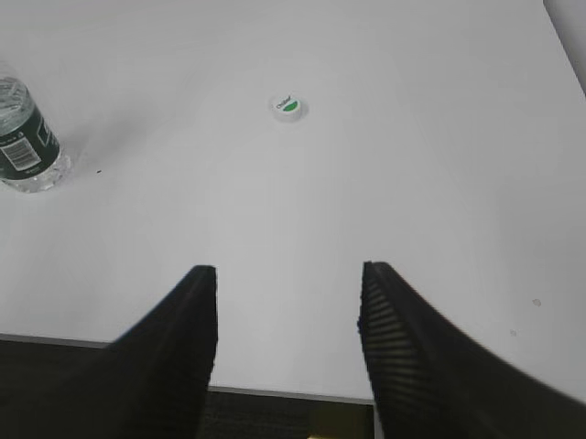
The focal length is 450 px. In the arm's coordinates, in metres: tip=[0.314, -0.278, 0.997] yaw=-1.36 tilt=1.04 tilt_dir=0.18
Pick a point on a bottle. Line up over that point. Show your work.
Bottle: pixel (33, 160)
Spot straight below the gripper: (270, 432)
Error right in the image ≈ -0.204 m
Error up in the image ≈ 0.206 m
Image right, in the arm's axes = (cos(yaw), sin(yaw)) = (cos(-1.36), sin(-1.36)) = (0.209, -0.978)
Image up, in the arm's axes = (-sin(yaw), cos(yaw)) = (0.978, 0.209)
Move = error right × image right + error up × image up = -0.204 × (0.209, -0.978) + 0.206 × (0.978, 0.209) = (0.159, 0.243) m
Target = tip + move = (0.314, -0.278) + (0.159, 0.243) = (0.473, -0.035) m
Length of the move = √(0.159² + 0.243²) = 0.290 m
Lined up before moving (within 0.02 m)? 0.290 ≥ 0.02, so no
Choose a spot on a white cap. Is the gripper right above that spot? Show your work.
White cap: pixel (286, 105)
Spot straight below the gripper: (270, 432)
Error right in the image ≈ 0.012 m
Error up in the image ≈ 0.308 m
Image right, in the arm's axes = (cos(yaw), sin(yaw)) = (cos(-1.36), sin(-1.36)) = (0.209, -0.978)
Image up, in the arm's axes = (-sin(yaw), cos(yaw)) = (0.978, 0.209)
Move = error right × image right + error up × image up = 0.012 × (0.209, -0.978) + 0.308 × (0.978, 0.209) = (0.304, 0.053) m
Target = tip + move = (0.314, -0.278) + (0.304, 0.053) = (0.618, -0.225) m
Length of the move = √(0.304² + 0.053²) = 0.309 m
Lined up (within 0.02 m)? 0.309 ≥ 0.02, so no
